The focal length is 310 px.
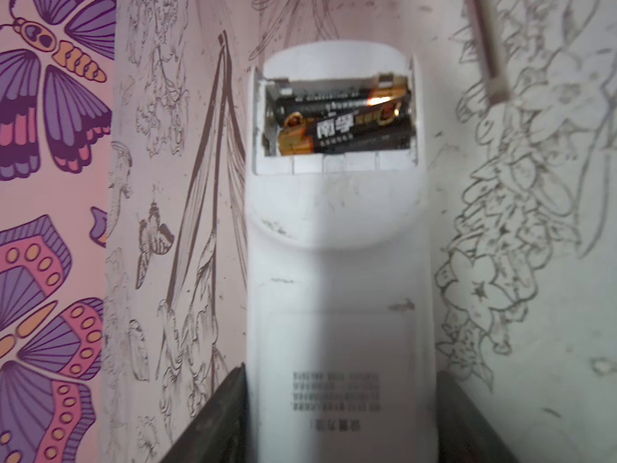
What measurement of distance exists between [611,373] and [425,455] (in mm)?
48

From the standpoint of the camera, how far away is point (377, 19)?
11.4cm

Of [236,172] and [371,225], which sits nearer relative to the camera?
[371,225]

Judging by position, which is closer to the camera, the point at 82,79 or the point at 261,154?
the point at 261,154

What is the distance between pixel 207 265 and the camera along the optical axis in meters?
0.212

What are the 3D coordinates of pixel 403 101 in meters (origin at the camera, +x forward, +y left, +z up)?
(0.090, -0.029, 0.037)

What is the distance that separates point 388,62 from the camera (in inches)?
3.59

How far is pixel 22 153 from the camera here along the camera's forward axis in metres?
0.387

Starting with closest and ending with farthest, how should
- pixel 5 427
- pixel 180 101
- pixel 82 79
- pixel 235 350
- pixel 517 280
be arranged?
pixel 517 280 → pixel 235 350 → pixel 180 101 → pixel 5 427 → pixel 82 79

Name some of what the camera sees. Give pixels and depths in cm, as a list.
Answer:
- white remote [336, 278]: 8.8 cm

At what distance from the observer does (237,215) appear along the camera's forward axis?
18.6cm

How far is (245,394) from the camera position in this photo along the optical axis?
9.3cm

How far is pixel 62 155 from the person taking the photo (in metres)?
0.411

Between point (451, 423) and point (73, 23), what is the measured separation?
564 mm

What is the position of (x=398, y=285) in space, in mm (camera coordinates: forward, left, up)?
(84, -25, -14)

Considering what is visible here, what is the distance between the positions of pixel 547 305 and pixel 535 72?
0.058 m

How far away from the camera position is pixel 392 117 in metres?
0.090

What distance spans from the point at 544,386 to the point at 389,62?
9.5 cm
